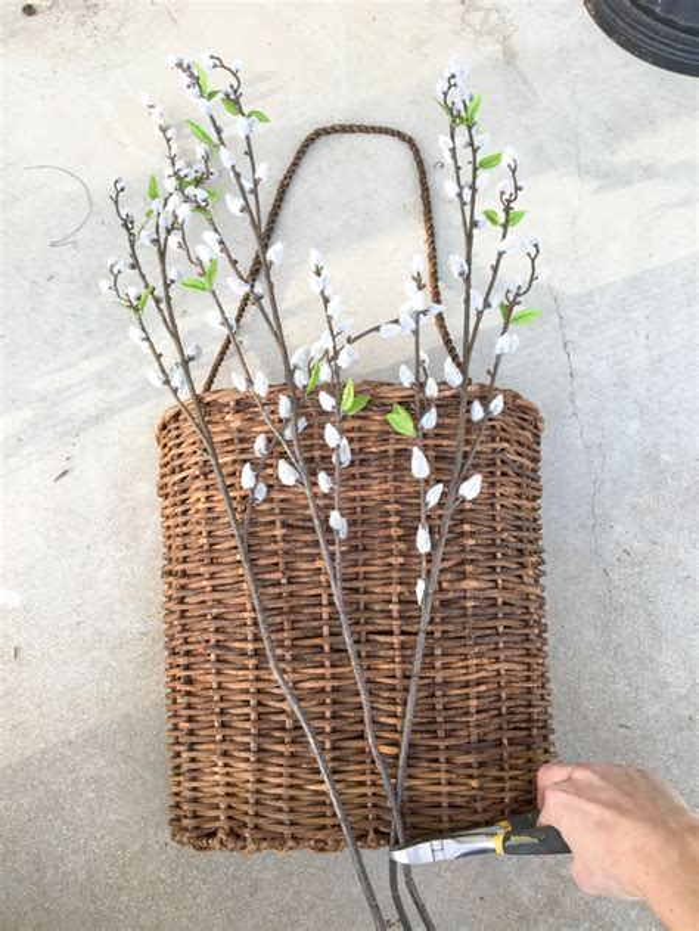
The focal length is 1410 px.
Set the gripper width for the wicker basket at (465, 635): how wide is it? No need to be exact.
About 0.25 m.
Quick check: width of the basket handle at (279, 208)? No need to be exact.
About 0.20 m.
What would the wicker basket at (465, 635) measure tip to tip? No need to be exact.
About 0.47 m.
